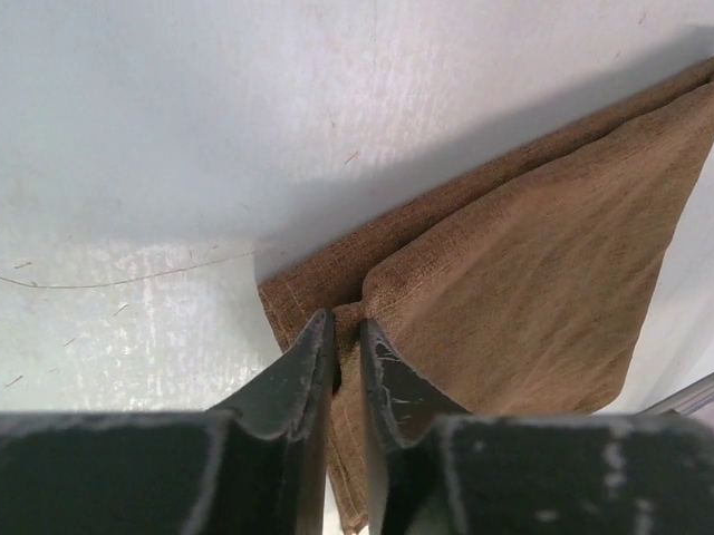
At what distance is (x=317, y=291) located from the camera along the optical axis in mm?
166

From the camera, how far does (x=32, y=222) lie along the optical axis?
4.52 inches

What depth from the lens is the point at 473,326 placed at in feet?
0.742

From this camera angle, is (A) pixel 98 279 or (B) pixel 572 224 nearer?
(A) pixel 98 279

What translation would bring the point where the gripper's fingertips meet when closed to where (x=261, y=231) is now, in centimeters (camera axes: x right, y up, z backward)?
(-2.7, 3.0, -0.1)

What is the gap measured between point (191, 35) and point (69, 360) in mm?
99

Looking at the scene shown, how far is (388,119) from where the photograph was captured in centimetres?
15.2

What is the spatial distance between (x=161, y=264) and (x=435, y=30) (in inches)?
4.20

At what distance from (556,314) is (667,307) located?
7.68 inches

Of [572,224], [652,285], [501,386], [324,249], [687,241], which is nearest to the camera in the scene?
[324,249]

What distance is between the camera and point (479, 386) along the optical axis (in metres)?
0.265

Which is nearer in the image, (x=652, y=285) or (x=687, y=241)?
(x=652, y=285)

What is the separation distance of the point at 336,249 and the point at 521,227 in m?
0.083

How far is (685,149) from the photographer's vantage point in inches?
9.13

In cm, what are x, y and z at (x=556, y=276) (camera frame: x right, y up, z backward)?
(10.1, -0.5, -24.4)

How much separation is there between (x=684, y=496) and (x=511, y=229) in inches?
6.77

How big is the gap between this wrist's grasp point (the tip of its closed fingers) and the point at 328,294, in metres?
0.022

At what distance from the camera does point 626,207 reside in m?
0.240

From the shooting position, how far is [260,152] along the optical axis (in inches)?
5.32

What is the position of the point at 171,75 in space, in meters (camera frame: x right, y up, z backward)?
(-0.044, 0.046, -0.113)

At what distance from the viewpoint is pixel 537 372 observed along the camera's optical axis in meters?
0.301

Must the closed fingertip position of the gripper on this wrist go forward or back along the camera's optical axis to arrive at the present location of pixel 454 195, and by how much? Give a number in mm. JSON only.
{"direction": "forward", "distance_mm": 31}

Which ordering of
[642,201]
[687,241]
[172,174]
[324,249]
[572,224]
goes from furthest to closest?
1. [687,241]
2. [642,201]
3. [572,224]
4. [324,249]
5. [172,174]

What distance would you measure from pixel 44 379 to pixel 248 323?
0.207 feet

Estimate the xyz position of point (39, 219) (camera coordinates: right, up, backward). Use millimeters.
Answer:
(-77, 12, -115)

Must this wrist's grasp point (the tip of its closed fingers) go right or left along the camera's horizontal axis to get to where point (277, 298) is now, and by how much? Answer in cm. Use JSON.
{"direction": "left", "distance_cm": 2.4}

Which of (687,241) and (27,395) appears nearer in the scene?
(27,395)
